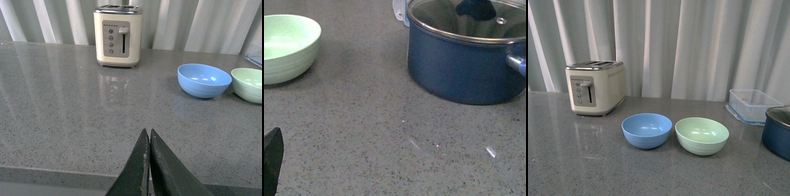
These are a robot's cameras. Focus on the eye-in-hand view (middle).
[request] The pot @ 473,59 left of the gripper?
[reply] nope
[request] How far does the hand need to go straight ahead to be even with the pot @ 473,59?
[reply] 21.2 cm
